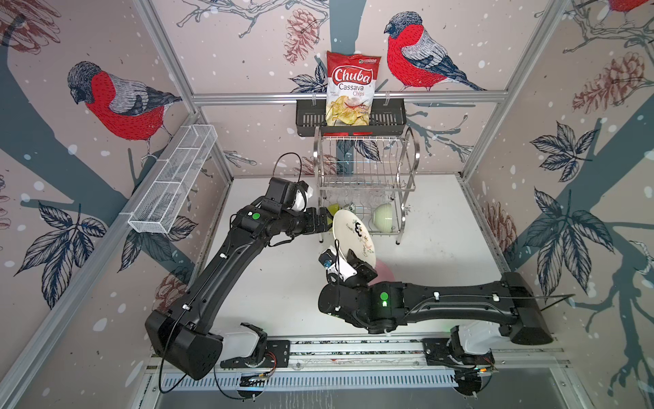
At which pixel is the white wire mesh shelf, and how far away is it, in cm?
(162, 196), 74.8 cm
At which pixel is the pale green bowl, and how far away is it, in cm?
(383, 216), 90.5 cm
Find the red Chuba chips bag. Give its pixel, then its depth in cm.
(352, 79), 84.4 cm
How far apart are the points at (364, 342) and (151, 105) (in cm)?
100.2
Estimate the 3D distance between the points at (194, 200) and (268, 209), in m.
0.596
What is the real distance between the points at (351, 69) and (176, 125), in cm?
66.4
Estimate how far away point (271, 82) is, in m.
0.918
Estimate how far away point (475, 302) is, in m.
0.431
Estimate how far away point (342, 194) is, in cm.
105.2
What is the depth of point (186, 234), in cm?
94.1
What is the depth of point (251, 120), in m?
1.046
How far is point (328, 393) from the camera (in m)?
0.686
